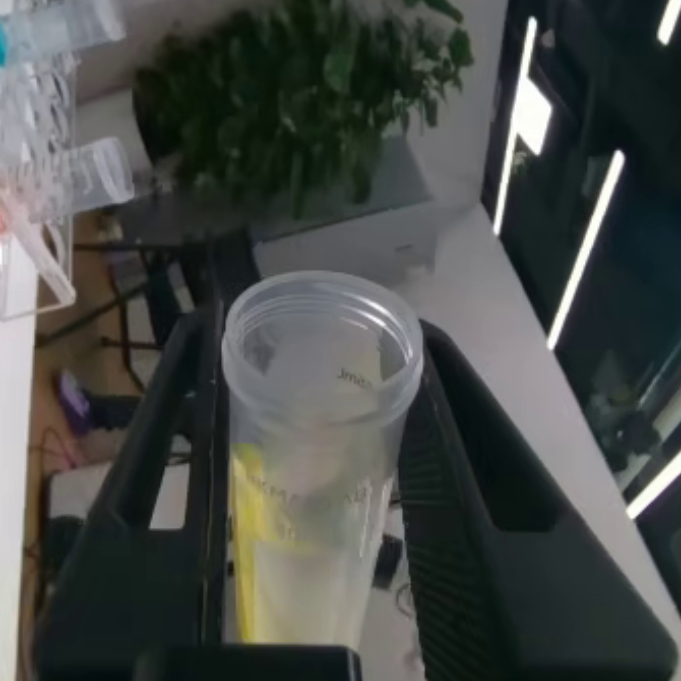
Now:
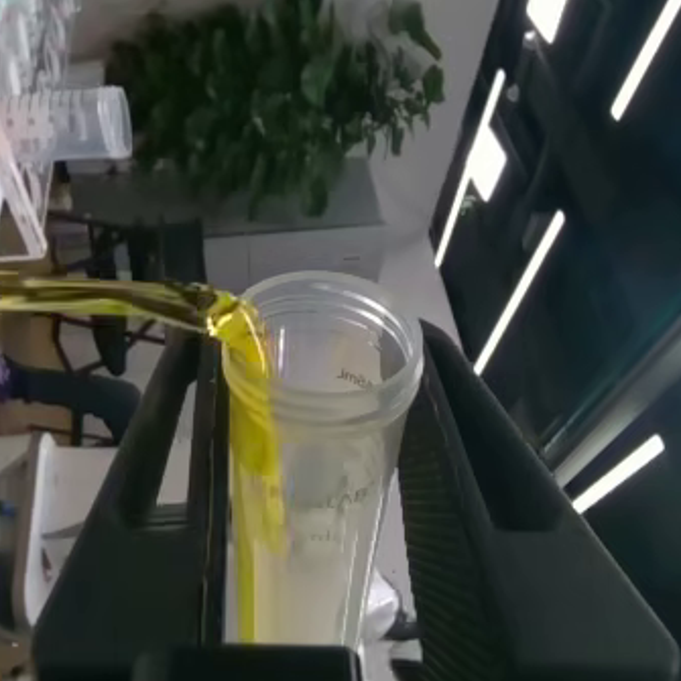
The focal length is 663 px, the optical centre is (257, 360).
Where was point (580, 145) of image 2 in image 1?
[628, 77]
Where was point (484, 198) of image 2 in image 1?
[535, 151]
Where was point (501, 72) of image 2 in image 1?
[532, 19]
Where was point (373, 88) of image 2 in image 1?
[397, 65]
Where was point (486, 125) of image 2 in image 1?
[526, 76]
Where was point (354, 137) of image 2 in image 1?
[387, 116]
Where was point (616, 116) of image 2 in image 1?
[664, 39]
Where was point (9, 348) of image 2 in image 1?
[84, 380]
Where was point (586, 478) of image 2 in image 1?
out of view
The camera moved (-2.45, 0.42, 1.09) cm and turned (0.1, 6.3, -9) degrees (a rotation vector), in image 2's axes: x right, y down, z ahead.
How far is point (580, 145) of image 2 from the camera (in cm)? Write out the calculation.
Same point in image 1: (628, 77)
Lens distortion: small
Without the rotation = (628, 77) rotated by (-0.1, -6.3, 9) degrees = (574, 147)
Shift in x = 574 - 580 = -6 px, too small to triangulate
Depth ≈ 457.6 cm
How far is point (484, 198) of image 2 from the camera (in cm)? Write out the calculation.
Same point in image 1: (535, 151)
Lens distortion: small
Without the rotation = (535, 151) rotated by (-0.1, -6.3, 9) degrees = (480, 199)
Shift in x = 480 - 484 = -4 px, too small to triangulate
Depth ≈ 580.2 cm
